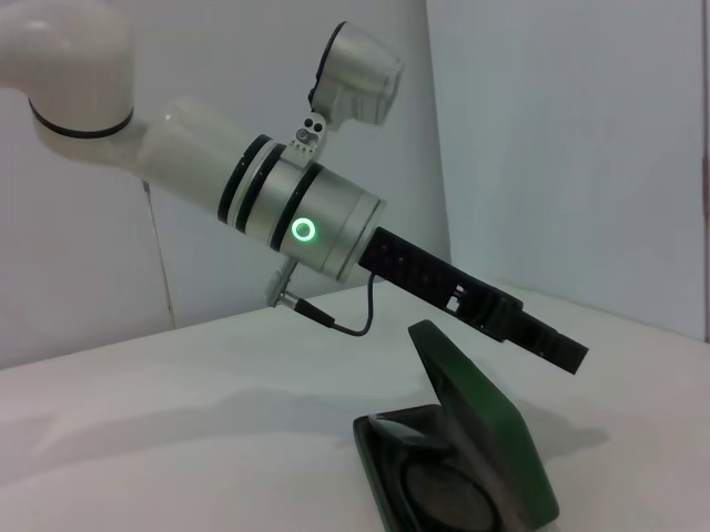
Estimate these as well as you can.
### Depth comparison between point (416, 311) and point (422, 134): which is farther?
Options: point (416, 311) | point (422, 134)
point (422, 134)

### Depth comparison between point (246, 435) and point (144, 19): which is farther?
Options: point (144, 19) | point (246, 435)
point (144, 19)

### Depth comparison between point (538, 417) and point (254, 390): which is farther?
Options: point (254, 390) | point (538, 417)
point (254, 390)

